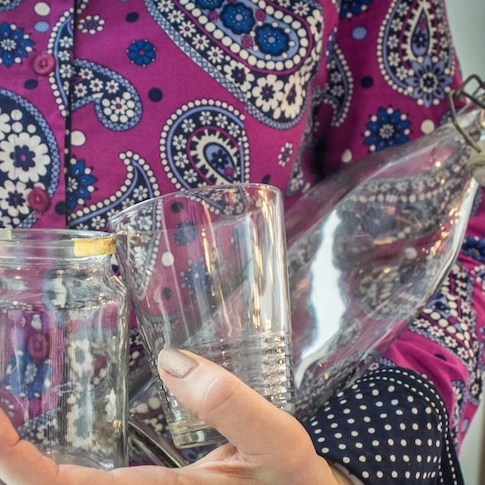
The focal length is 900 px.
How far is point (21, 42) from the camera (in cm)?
54.0
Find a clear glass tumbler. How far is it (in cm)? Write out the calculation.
Position in the image: (211, 288)
Opposite edges: (189, 190), (223, 440)
Size in the image = sqrt((223 - 189)^2 + (440 - 190)^2) = 252 px
Real size ≈ 11.0 cm
Distance from the camera = focal length * real size / size in the image = 900 * 11.0 / 252 = 39.3 cm
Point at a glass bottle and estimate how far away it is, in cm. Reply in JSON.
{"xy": [396, 232], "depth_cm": 52.9}
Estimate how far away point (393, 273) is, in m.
0.51
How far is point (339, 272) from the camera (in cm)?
49.8
